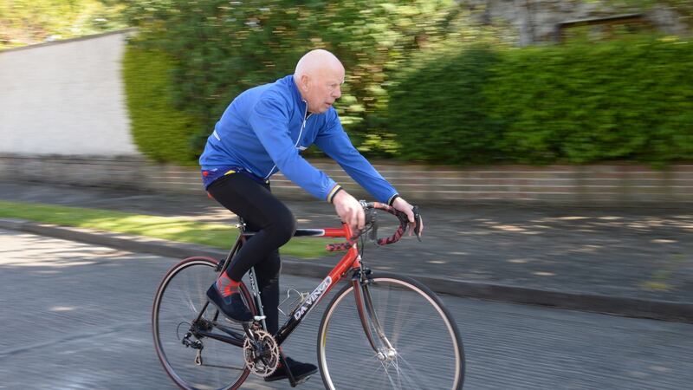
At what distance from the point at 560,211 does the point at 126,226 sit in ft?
17.9

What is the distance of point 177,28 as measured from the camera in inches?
517

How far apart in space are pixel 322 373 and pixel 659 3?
8.58 m

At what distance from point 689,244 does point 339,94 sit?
17.3ft

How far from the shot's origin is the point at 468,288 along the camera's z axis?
655 centimetres

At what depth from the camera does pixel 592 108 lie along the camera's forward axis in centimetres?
1016

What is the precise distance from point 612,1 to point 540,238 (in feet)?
14.0

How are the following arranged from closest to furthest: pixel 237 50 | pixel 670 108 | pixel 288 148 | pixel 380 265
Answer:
pixel 288 148, pixel 380 265, pixel 670 108, pixel 237 50

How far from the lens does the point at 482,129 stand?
10898 mm

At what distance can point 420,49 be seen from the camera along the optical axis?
39.2 feet

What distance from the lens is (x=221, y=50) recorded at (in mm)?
12844

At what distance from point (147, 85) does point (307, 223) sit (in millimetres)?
5758

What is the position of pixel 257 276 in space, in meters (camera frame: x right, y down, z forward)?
(-0.48, 0.44, 4.34)

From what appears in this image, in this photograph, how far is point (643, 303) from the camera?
19.0ft

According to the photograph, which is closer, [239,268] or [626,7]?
[239,268]

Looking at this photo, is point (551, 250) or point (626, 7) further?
point (626, 7)

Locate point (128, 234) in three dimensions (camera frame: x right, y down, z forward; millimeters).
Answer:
(-2584, 468, 9586)

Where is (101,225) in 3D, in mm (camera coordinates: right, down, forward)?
(-3120, 392, 10305)

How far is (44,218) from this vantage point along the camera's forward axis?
11141 mm

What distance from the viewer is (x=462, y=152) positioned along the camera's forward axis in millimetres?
11172

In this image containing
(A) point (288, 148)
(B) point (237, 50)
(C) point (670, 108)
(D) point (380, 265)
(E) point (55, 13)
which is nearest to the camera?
(A) point (288, 148)

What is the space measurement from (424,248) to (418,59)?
398 cm
